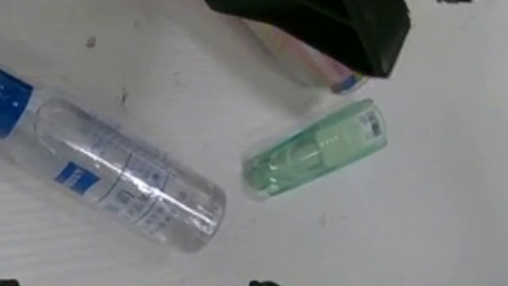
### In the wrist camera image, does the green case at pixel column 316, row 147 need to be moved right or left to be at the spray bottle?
Left

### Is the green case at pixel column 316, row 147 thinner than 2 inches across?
Yes

